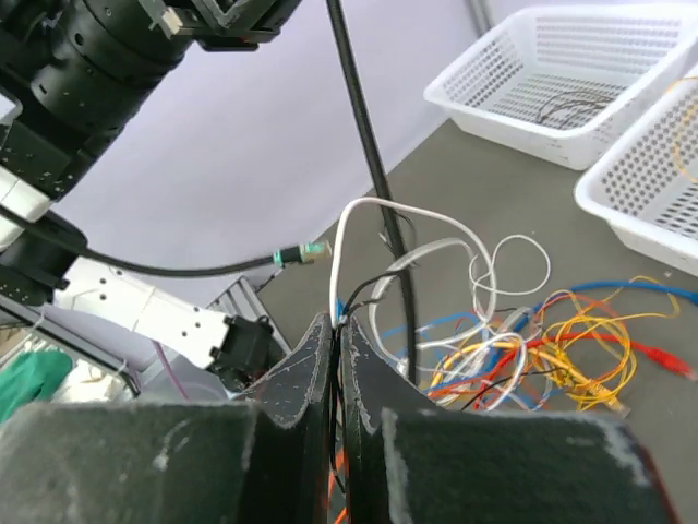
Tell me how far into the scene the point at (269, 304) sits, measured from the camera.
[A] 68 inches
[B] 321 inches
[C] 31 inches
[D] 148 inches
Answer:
[C]
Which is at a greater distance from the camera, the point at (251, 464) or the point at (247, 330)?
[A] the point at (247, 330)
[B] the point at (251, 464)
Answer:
[A]
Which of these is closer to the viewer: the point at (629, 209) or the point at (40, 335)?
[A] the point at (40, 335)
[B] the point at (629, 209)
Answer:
[B]
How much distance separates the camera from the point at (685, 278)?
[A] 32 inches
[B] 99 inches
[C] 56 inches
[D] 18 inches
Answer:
[D]
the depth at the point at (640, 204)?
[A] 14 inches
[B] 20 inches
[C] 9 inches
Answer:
[B]
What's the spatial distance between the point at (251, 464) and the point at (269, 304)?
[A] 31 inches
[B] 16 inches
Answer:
[A]
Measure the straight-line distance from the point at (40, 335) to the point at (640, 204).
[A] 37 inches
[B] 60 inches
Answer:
[A]
